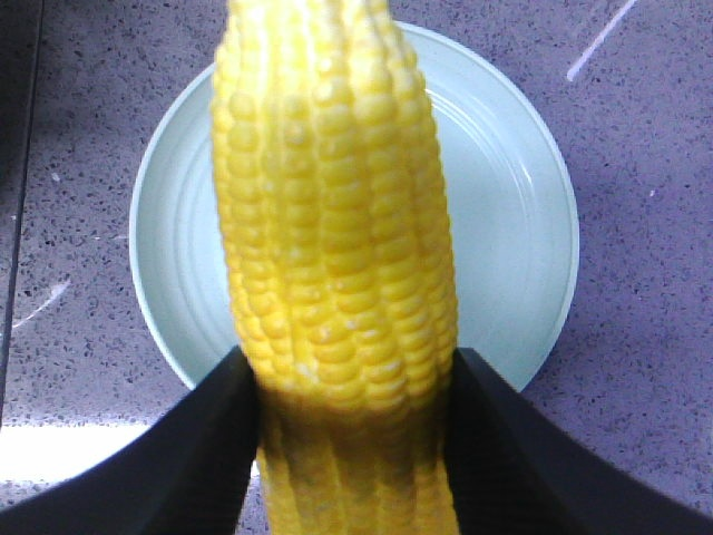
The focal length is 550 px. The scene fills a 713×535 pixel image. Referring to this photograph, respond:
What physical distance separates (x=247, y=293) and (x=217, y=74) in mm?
38

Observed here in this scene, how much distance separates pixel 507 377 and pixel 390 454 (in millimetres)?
153

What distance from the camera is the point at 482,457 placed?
3.39 inches

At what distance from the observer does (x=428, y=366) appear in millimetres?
103

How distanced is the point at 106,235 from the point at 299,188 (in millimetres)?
199

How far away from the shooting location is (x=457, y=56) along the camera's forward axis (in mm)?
259

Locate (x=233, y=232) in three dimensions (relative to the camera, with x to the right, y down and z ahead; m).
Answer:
(-0.022, -0.003, 0.096)

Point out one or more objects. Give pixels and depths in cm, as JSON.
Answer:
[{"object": "green plate", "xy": [511, 223], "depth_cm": 26.6}]

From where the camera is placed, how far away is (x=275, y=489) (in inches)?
4.36

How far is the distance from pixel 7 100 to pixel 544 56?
0.27 metres

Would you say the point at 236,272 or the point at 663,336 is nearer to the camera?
the point at 236,272

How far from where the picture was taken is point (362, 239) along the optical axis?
0.09m

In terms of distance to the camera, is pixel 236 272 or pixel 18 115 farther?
pixel 18 115

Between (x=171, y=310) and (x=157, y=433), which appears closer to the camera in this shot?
(x=157, y=433)

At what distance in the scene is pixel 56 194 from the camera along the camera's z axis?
25.6 centimetres

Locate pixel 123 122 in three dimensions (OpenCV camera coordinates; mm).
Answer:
(-112, -61, 264)

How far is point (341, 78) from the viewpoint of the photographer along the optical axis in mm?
85

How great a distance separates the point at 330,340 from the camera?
0.309ft
